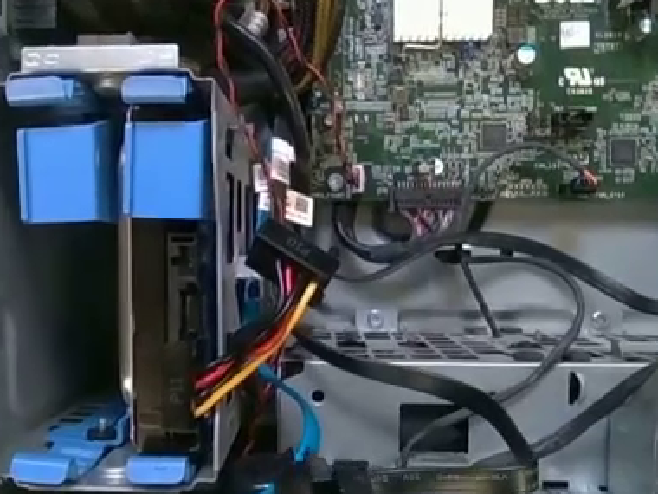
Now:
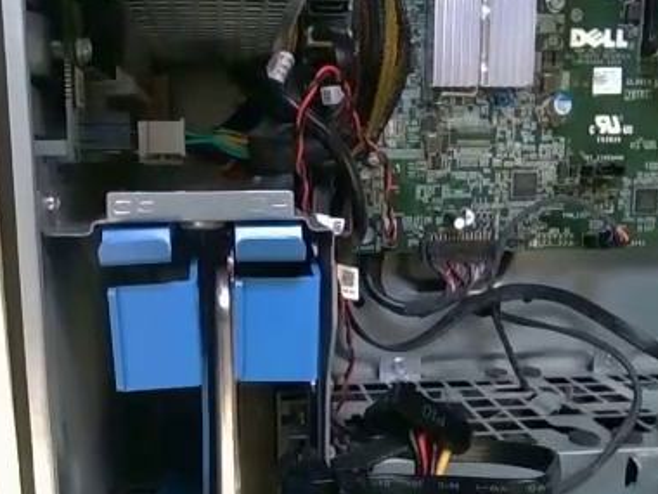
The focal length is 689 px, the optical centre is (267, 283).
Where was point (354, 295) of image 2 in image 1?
[306, 221]
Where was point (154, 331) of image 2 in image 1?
[56, 169]
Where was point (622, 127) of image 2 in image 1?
[593, 79]
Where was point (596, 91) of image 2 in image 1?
[564, 44]
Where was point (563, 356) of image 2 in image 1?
[547, 317]
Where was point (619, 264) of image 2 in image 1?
[601, 220]
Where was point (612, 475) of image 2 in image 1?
[553, 391]
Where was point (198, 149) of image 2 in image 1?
hidden
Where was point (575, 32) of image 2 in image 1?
out of view
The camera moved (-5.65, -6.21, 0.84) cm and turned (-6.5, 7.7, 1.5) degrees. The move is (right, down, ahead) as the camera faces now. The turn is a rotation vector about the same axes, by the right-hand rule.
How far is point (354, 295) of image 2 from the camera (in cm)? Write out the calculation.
Same point in image 1: (306, 221)
Lens distortion: small
Corrected for the turn = (306, 221) rotated by (6.5, -7.7, -1.5) degrees = (210, 141)
Parallax in y = 141 - 295 = -154 px
Pixels from centre = 141 - 283 = -142 px
Depth = (focal length × move down - pixels from centre × move ahead) / parallax = (689 × (-6.21) - (-142) × 0.84) / (-154) = (-4278.69 - (-119.28)) / (-154) = -4159.41 / (-154) = 27.0 cm
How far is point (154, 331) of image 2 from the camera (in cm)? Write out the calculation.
Same point in image 1: (56, 169)
Lens distortion: small
Corrected for the turn = (56, 169) rotated by (6.5, -7.7, -1.5) degrees = (-62, 86)
Parallax in y = 86 - 331 = -245 px
Pixels from centre = 86 - 283 = -197 px
Depth = (focal length × move down - pixels from centre × move ahead) / parallax = (689 × (-6.21) - (-197) × 0.84) / (-245) = (-4278.69 - (-165.48)) / (-245) = -4113.21 / (-245) = 16.8 cm
